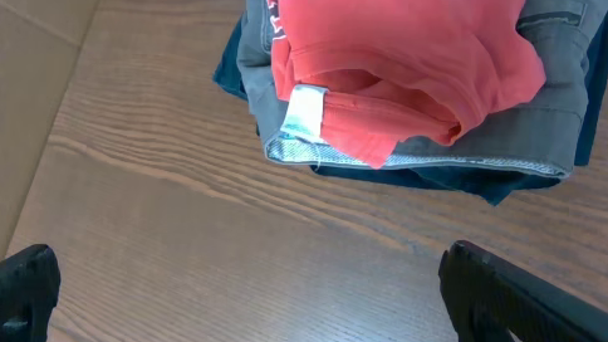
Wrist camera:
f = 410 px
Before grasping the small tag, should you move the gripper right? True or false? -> true
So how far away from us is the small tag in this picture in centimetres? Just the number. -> 28.2
